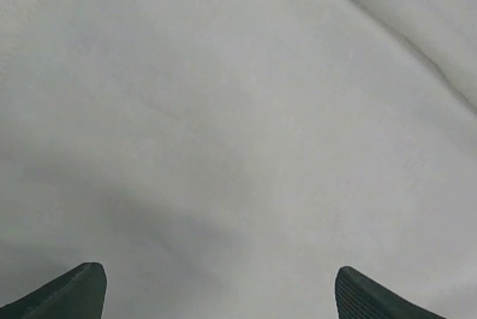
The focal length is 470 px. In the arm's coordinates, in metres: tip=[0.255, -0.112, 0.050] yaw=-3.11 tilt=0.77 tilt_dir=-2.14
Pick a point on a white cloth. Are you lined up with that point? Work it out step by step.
White cloth: at (164, 106)
Going straight down, the gripper lands at: (172, 245)
Error right in the image ≈ -0.002 m
Error up in the image ≈ 0.051 m
Image right, in the arm's axes = (cos(yaw), sin(yaw)) = (cos(-3.11), sin(-3.11)) = (-1.000, -0.032)
Image up, in the arm's axes = (-sin(yaw), cos(yaw)) = (0.032, -1.000)
Move = error right × image right + error up × image up = -0.002 × (-1.000, -0.032) + 0.051 × (0.032, -1.000) = (0.004, -0.051) m
Goal = tip + move = (0.255, -0.112) + (0.004, -0.051) = (0.259, -0.163) m
Length of the move = √(0.004² + (-0.051)²) = 0.051 m
Lined up (within 0.02 m)? 0.051 ≥ 0.02, so no
